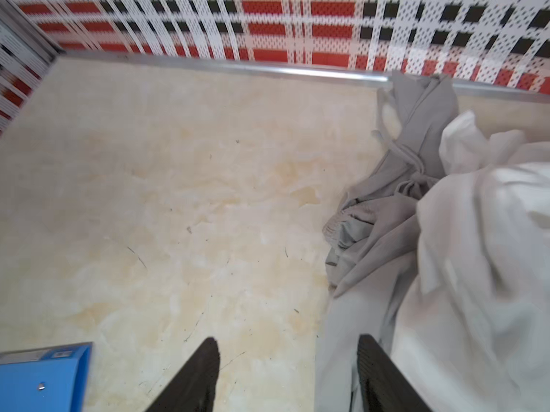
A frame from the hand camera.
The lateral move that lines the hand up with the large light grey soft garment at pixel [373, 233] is 0.087 m to the right.
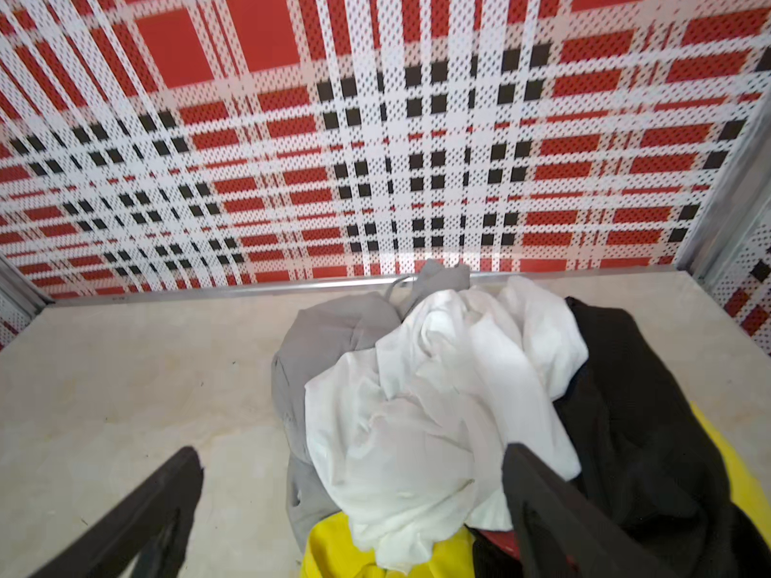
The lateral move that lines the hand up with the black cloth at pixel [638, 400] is 0.177 m to the right.
